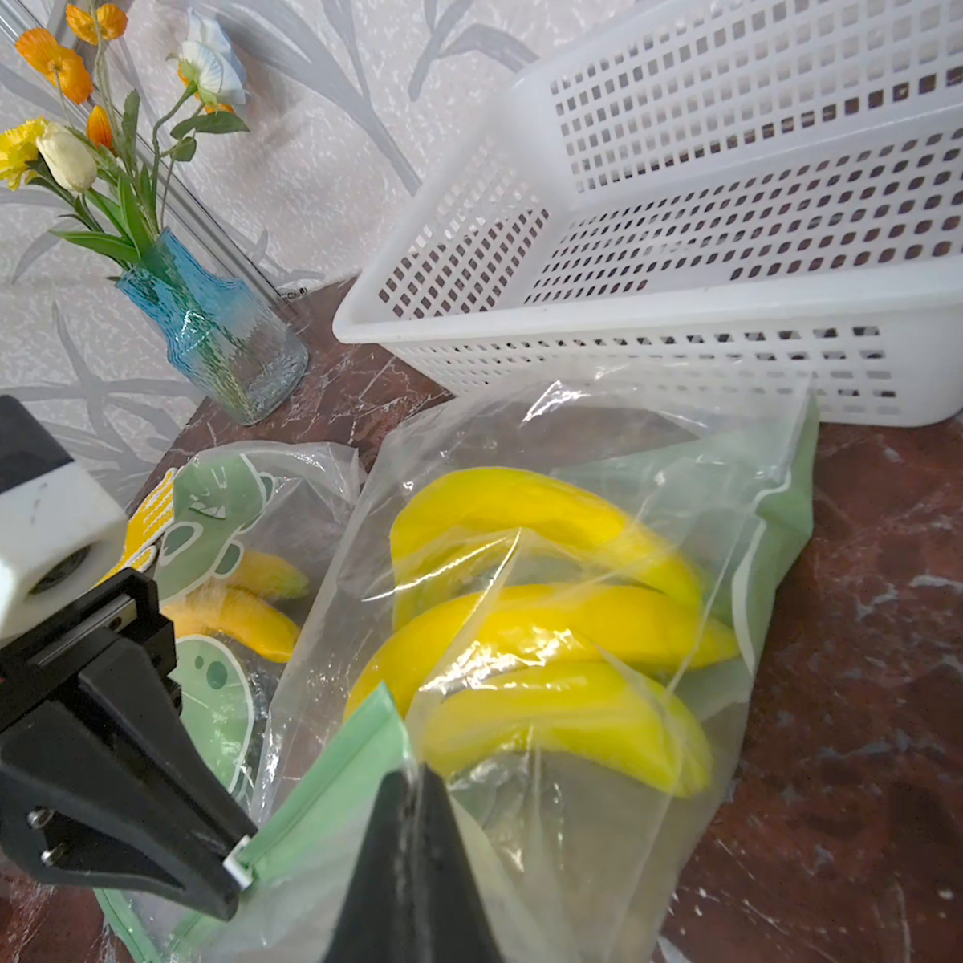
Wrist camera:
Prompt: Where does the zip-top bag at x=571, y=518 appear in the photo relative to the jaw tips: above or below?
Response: above

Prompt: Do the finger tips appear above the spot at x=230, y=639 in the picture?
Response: nope

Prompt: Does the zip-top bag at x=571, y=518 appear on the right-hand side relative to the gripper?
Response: yep

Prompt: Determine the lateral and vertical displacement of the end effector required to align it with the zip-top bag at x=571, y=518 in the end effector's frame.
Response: 0.066 metres to the right, 0.023 metres down

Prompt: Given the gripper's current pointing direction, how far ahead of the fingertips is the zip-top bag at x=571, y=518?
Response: 0.132 metres

